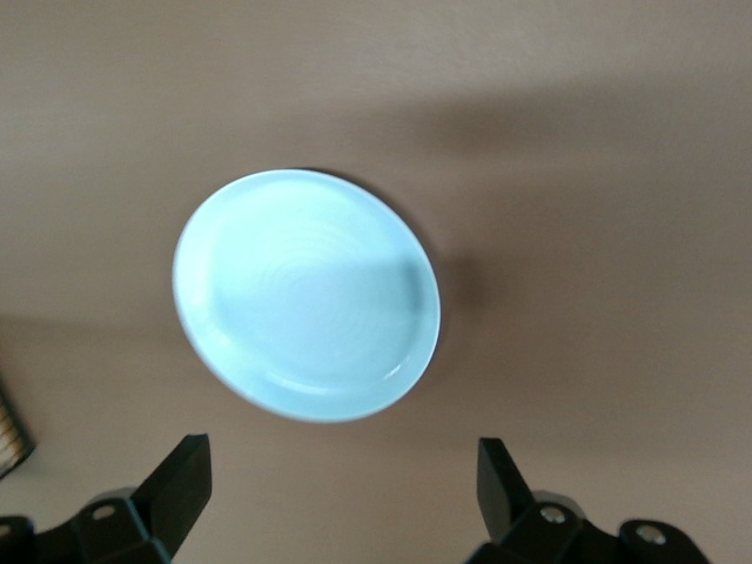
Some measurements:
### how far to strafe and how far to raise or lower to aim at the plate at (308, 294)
3.8 centimeters left, then 3.3 centimeters up

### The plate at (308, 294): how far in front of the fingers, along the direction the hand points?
16.5 centimeters

